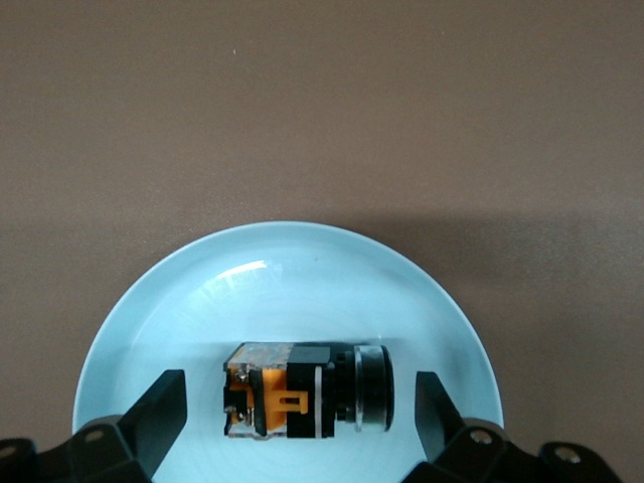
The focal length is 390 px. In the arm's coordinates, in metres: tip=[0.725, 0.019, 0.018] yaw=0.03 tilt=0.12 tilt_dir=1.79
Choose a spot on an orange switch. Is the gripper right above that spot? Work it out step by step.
Orange switch: at (301, 392)
Where the gripper would land: (300, 393)
Error right in the picture ≈ 0.002 m
Error up in the picture ≈ 0.006 m
Picture right, in the arm's axes = (cos(yaw), sin(yaw)) = (cos(0.03), sin(0.03)) = (1.000, 0.030)
Picture up, in the arm's axes = (-sin(yaw), cos(yaw)) = (-0.030, 1.000)
Move = error right × picture right + error up × picture up = 0.002 × (1.000, 0.030) + 0.006 × (-0.030, 1.000) = (0.002, 0.006) m
New position = tip + move = (0.725, 0.019) + (0.002, 0.006) = (0.727, 0.025) m
Distance to move = √(0.002² + 0.006²) = 0.006 m
Lined up (within 0.02 m)? 0.006 < 0.02, so yes
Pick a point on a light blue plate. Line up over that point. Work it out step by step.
Light blue plate: at (281, 272)
Where the gripper would land: (300, 393)
Error right in the picture ≈ -0.008 m
Error up in the picture ≈ 0.051 m
Picture right, in the arm's axes = (cos(yaw), sin(yaw)) = (cos(0.03), sin(0.03)) = (1.000, 0.030)
Picture up, in the arm's axes = (-sin(yaw), cos(yaw)) = (-0.030, 1.000)
Move = error right × picture right + error up × picture up = -0.008 × (1.000, 0.030) + 0.051 × (-0.030, 1.000) = (-0.010, 0.051) m
New position = tip + move = (0.725, 0.019) + (-0.010, 0.051) = (0.715, 0.070) m
Distance to move = √((-0.010)² + 0.051²) = 0.052 m
Already lined up (within 0.02 m)? 0.052 ≥ 0.02, so no
